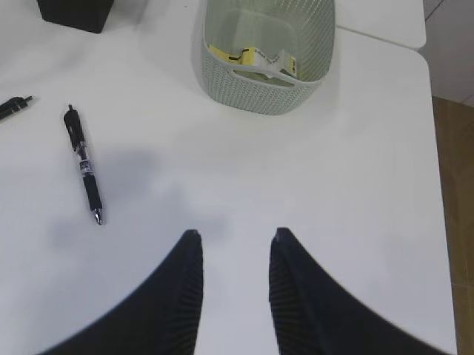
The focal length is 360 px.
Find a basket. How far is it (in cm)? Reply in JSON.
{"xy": [267, 89], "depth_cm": 40.5}
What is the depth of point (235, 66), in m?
0.378
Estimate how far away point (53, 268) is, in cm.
34.9
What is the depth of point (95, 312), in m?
0.340
